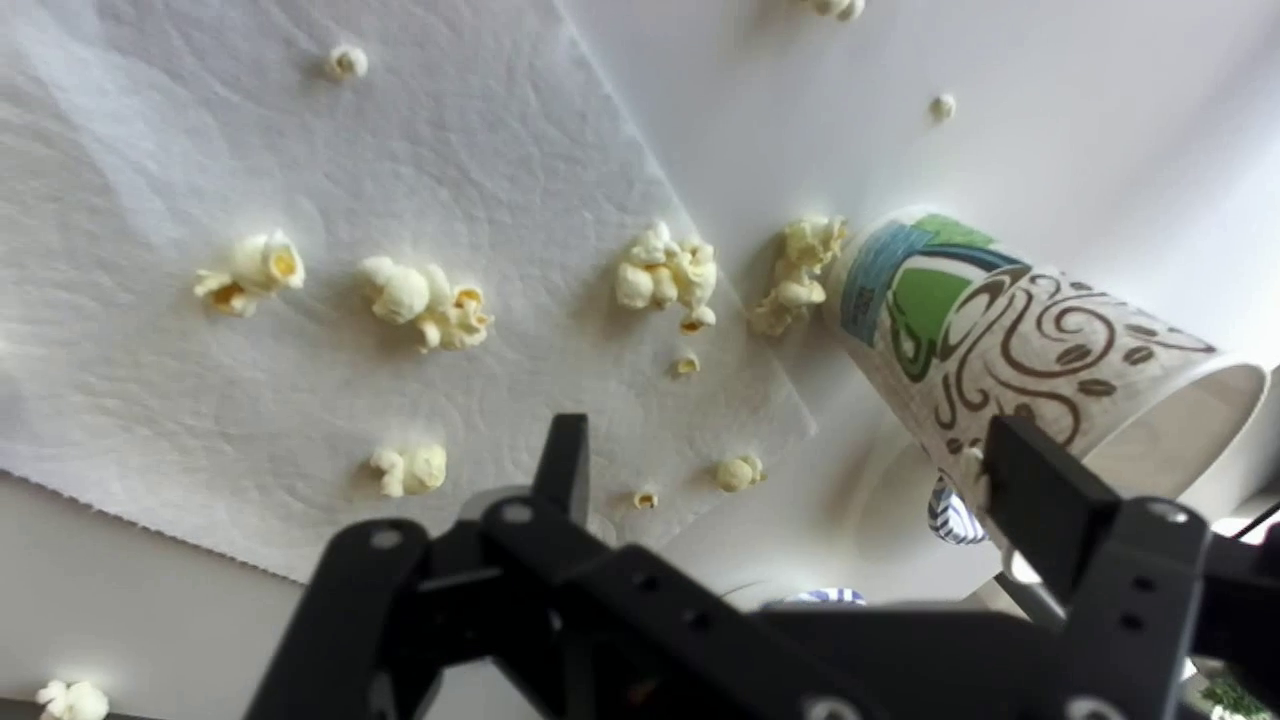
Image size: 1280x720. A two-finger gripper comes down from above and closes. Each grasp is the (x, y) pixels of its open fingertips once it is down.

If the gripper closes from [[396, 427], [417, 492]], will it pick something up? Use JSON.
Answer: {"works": true}

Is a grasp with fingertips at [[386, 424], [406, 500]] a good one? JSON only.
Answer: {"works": true}

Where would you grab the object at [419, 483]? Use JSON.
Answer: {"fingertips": [[295, 462], [503, 459]]}

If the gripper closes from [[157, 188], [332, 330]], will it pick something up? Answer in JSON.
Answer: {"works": true}

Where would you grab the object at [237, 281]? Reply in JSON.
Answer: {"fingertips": [[185, 217], [308, 313]]}

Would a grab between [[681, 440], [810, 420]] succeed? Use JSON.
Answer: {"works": false, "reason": "misses"}

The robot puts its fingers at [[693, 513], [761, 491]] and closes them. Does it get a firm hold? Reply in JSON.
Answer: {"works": false, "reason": "misses"}

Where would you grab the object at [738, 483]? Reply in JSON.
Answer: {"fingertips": [[675, 494], [791, 440]]}

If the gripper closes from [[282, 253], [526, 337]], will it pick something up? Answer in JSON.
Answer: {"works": false, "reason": "blocked"}

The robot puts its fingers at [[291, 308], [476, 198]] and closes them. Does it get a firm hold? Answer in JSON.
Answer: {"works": false, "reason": "slips"}

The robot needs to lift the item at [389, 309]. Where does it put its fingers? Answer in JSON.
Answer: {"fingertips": [[364, 340], [477, 248]]}

